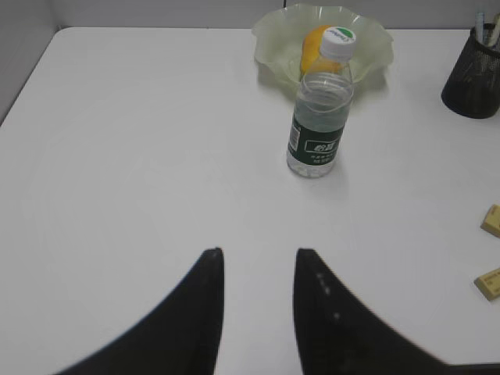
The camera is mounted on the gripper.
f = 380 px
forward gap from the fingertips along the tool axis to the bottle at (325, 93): 27.6 centimetres
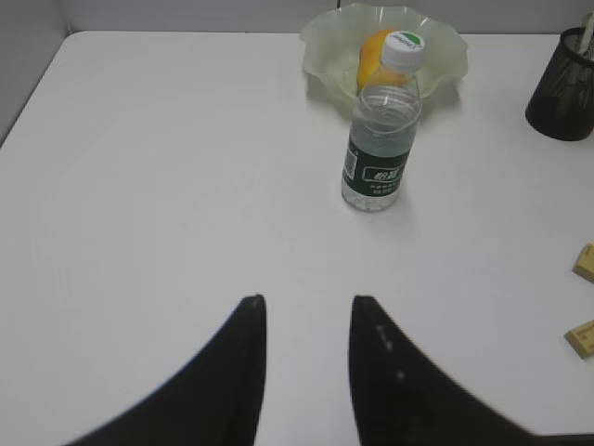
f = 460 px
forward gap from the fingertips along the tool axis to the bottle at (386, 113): 27.5 centimetres
